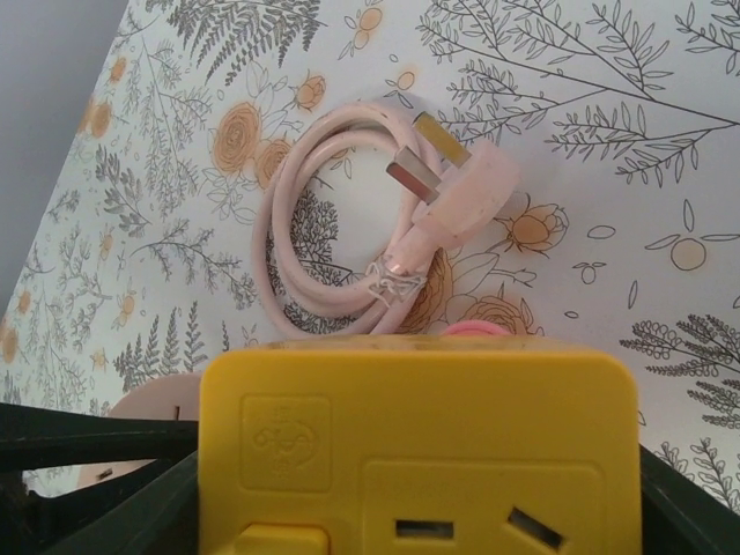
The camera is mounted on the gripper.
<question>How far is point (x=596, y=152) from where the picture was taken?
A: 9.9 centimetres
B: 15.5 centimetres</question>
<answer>B</answer>
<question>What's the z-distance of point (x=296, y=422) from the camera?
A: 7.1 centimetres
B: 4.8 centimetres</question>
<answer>A</answer>
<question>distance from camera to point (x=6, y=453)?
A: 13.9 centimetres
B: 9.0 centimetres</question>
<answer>A</answer>
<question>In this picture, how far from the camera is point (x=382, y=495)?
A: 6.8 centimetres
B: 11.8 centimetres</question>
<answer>A</answer>
